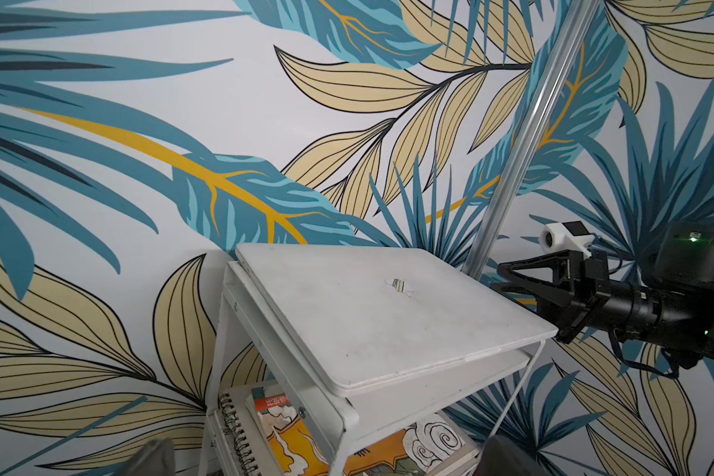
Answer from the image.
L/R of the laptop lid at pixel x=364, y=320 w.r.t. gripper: right
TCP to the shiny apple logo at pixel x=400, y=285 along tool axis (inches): 10
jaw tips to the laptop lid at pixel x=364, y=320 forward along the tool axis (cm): 16
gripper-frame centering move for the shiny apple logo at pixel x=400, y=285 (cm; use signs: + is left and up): [-8, -9]
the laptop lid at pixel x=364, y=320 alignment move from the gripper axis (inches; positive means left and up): [-1, -3]
